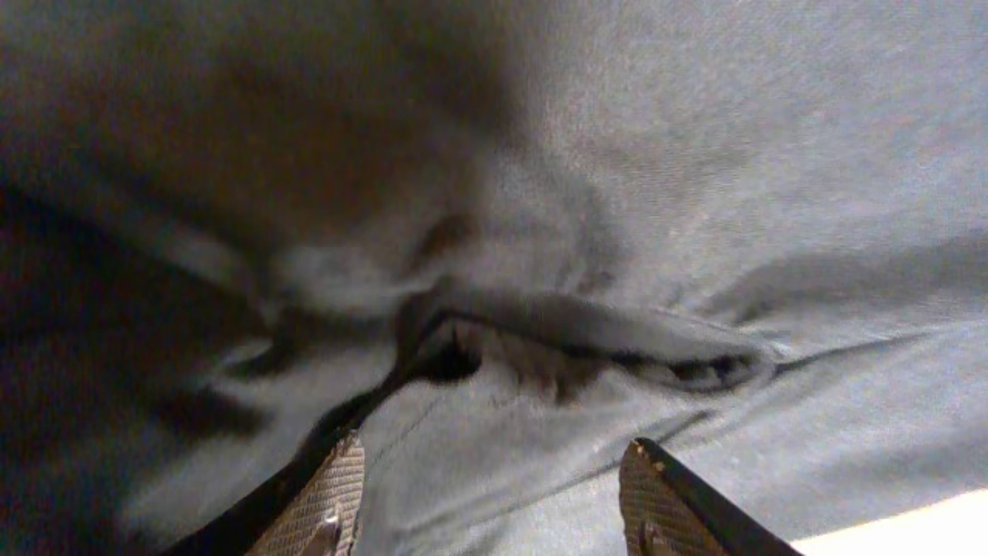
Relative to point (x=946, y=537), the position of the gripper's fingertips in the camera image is higher.
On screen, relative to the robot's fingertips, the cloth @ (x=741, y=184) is higher.
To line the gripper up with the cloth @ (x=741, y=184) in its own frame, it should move 6.2 cm right and 3.9 cm up.
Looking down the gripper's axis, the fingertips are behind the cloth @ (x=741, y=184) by 5.1 cm.
